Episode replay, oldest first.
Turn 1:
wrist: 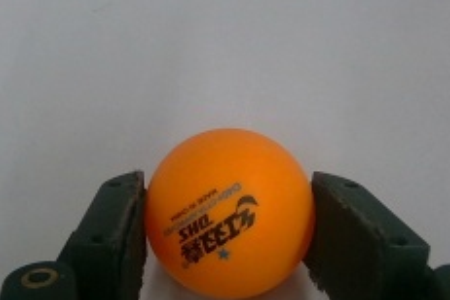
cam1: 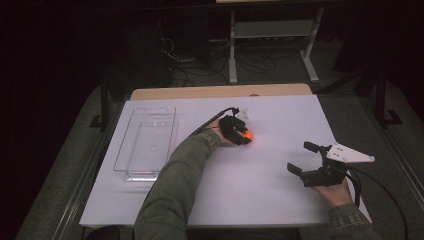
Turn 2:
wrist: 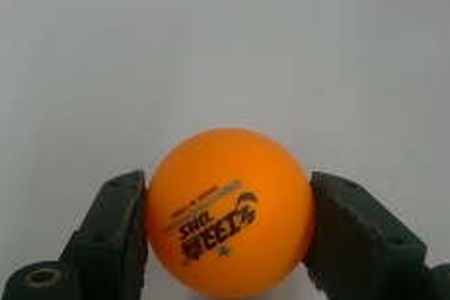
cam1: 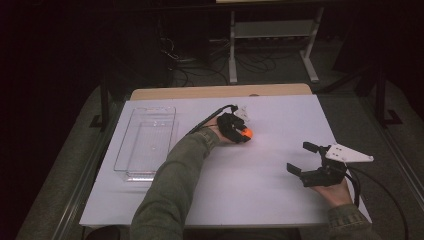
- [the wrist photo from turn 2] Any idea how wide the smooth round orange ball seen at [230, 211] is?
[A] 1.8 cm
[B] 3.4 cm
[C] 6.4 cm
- B
